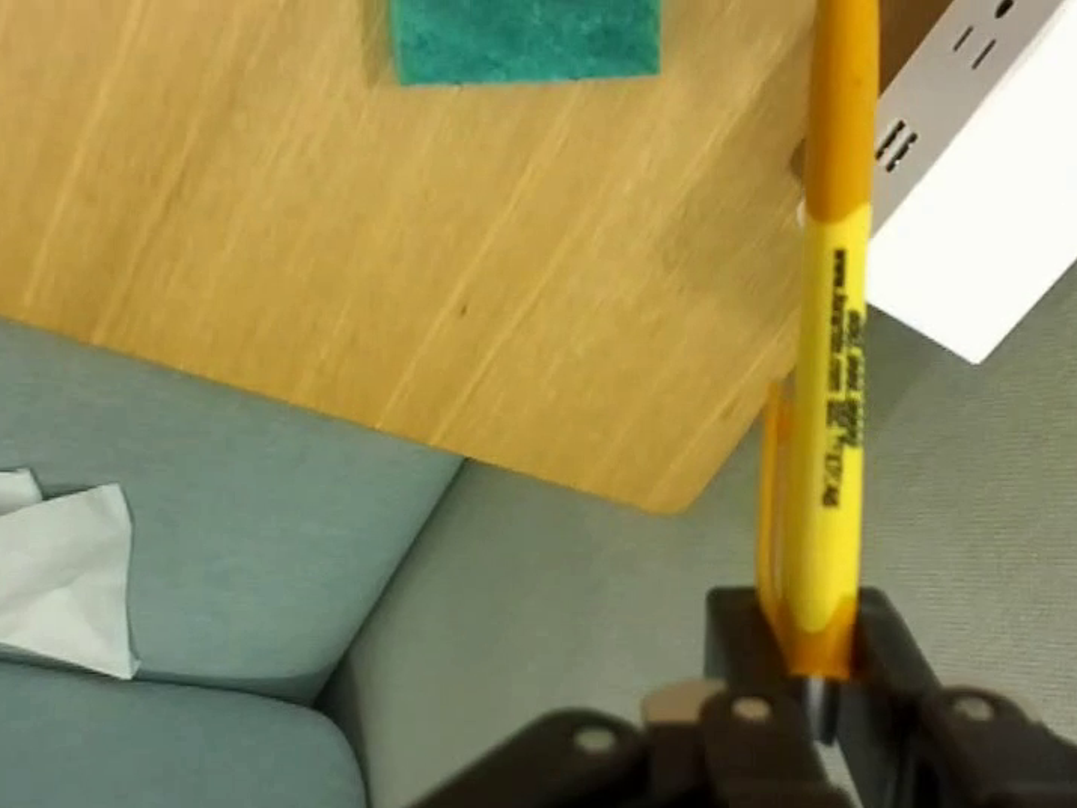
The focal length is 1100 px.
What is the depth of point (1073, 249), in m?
0.338
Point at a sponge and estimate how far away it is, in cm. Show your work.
Pixel: (520, 47)
Edges: (395, 40), (659, 40)
Apparent size = 659 - 395 = 264 px
Real size ≈ 8.0 cm
Depth = focal length · real size / apparent size = 1100 · 8.0 / 264 = 33.3 cm
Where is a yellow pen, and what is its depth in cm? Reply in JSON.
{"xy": [808, 492], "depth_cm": 15.0}
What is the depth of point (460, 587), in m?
0.861
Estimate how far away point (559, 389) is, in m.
0.443
